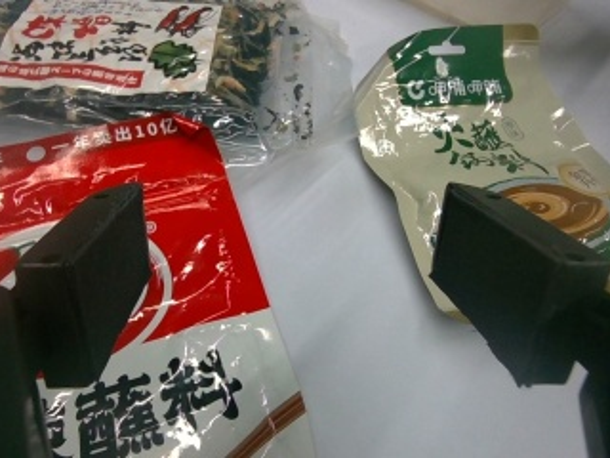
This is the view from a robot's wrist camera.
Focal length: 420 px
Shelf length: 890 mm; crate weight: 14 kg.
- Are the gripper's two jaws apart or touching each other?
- apart
- I need to know which is nearer the camera, point (x=326, y=186) or the red packet located at (x=195, y=237). Tell me briefly.
- The red packet located at (x=195, y=237) is in front.
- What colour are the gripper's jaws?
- black
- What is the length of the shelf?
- 890 mm
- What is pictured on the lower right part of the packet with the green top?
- a bowl of brown sauce
